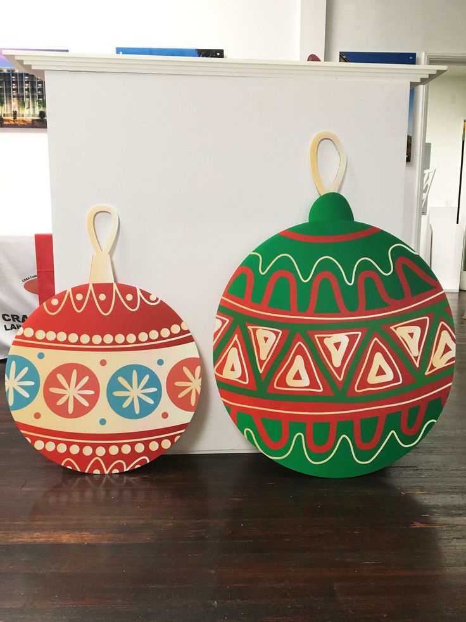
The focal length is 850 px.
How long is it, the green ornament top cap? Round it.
14 centimetres.
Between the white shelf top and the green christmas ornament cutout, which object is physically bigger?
The white shelf top.
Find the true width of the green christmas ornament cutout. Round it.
81 centimetres.
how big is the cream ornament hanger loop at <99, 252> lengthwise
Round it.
27 centimetres.
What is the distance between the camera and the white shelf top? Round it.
287 centimetres.
